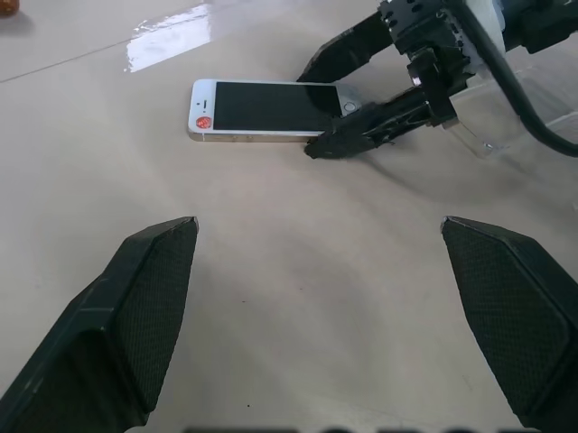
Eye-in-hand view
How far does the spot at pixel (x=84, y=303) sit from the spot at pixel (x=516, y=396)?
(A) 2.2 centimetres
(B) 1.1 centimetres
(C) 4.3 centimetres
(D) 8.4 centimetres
(D) 8.4 centimetres
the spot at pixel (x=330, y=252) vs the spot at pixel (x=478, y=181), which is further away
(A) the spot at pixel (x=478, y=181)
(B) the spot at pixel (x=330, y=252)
(A) the spot at pixel (x=478, y=181)
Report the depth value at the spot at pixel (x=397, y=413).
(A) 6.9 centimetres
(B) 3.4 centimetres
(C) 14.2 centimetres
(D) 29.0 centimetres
(C) 14.2 centimetres
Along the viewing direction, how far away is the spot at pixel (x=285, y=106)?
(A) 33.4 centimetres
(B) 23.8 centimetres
(B) 23.8 centimetres
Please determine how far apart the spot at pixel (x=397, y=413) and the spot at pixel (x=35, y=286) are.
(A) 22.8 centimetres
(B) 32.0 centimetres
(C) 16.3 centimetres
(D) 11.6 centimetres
(C) 16.3 centimetres
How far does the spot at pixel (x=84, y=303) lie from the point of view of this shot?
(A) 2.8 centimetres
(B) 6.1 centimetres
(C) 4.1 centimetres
(B) 6.1 centimetres
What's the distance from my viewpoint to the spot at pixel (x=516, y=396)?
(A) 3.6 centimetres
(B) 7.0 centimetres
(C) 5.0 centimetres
(B) 7.0 centimetres
